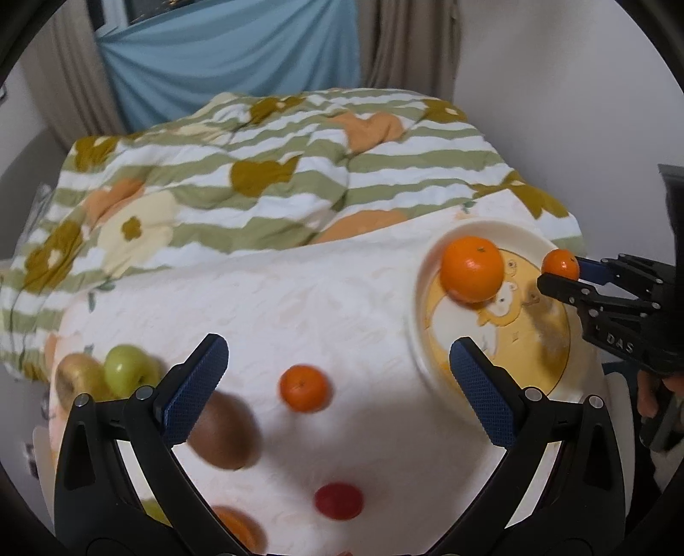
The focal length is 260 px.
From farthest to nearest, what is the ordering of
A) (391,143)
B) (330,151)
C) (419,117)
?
1. (419,117)
2. (391,143)
3. (330,151)

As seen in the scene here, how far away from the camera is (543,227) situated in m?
0.385

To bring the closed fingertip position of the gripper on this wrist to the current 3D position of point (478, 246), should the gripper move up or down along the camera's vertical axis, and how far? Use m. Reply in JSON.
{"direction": "up", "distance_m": 0.047}

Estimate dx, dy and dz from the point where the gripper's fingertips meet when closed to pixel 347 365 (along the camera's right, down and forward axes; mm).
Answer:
(6, 45, 64)

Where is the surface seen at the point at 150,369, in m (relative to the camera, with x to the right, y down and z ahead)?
(-0.159, 0.090, 0.165)

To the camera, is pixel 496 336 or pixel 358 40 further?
pixel 358 40

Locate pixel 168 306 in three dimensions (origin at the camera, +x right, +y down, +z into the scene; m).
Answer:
(-0.175, 0.045, 0.226)

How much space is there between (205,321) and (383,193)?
46.8cm

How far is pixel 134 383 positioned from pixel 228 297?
12.3 centimetres

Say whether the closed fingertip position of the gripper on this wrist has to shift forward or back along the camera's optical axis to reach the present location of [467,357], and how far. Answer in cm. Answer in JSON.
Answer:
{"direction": "back", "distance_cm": 4.0}

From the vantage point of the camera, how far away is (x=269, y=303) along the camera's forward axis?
227 mm

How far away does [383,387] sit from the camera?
183mm

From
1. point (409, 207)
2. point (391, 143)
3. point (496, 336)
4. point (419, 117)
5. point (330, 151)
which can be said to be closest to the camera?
point (496, 336)

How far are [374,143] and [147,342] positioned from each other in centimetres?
70.3

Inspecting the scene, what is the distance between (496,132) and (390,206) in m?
0.716

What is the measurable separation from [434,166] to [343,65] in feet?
3.015

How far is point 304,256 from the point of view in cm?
26.0

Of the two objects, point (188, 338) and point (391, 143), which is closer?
point (188, 338)

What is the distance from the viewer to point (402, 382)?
18.4 centimetres

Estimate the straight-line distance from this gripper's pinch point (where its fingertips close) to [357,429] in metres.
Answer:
0.095

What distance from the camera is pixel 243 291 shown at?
23.5cm

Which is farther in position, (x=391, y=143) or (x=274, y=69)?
(x=274, y=69)

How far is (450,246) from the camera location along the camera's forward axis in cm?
20.5

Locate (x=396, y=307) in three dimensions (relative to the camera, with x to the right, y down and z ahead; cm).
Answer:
(4.8, 3.9, 22.0)

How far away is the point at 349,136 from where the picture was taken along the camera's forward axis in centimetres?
65.3

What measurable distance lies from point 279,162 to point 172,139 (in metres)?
0.398

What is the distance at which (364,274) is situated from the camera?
24.1cm
